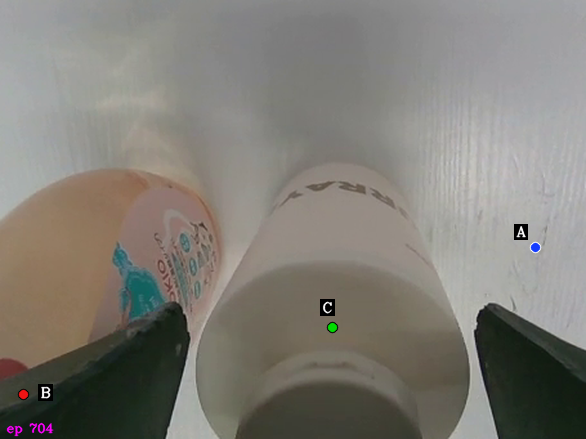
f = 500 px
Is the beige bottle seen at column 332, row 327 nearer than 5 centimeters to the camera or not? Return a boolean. false
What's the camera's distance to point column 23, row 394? around 8.3 centimeters
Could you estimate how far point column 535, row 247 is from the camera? around 23.0 centimeters
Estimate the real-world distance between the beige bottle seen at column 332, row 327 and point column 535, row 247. around 16.1 centimeters
